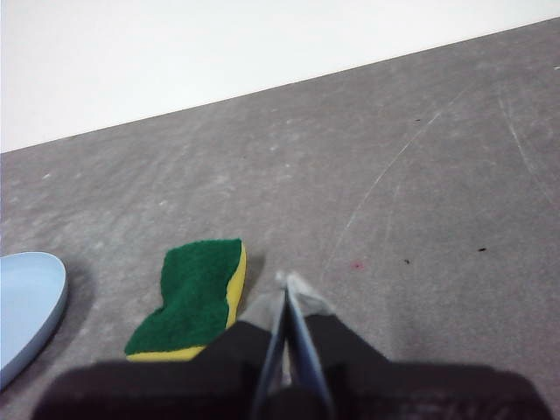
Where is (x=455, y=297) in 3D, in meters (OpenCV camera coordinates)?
(0.110, 0.058, 0.258)

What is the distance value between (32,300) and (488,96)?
542mm

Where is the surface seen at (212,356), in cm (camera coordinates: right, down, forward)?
(-1.5, 3.0, 8.0)

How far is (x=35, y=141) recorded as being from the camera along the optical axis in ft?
2.802

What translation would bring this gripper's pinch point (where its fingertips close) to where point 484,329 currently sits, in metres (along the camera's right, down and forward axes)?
(0.117, 0.046, 0.101)

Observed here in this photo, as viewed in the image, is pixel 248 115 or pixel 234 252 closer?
pixel 234 252

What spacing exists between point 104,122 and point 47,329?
609 mm

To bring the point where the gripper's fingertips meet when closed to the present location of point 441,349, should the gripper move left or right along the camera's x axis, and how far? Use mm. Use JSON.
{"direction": "right", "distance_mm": 90}

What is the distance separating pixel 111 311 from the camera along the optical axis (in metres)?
0.336

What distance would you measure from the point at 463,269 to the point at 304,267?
4.59 inches

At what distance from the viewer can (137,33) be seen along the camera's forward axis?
0.718 meters

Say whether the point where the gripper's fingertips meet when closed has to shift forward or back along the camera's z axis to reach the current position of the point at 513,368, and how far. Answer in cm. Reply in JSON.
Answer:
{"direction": "forward", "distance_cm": 7.8}

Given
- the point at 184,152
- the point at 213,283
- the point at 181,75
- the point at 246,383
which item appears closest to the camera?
the point at 246,383

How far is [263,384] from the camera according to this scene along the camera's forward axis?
0.270ft

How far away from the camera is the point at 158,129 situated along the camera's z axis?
72.7cm

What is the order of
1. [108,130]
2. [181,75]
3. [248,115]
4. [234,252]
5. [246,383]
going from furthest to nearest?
[108,130]
[181,75]
[248,115]
[234,252]
[246,383]

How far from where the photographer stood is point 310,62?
0.725m

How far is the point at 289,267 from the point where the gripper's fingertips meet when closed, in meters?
0.192

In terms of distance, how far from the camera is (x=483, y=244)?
0.950 ft

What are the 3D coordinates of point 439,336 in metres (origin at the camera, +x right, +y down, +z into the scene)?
(0.092, 0.077, 0.239)

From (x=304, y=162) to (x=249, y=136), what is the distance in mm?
144

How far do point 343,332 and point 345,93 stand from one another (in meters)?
0.585

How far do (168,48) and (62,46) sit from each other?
201 mm

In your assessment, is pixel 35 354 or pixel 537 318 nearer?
pixel 537 318

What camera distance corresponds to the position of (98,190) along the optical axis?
56.1 cm

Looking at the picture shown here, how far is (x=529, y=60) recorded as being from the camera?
0.539 metres

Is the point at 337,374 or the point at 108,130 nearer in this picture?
the point at 337,374
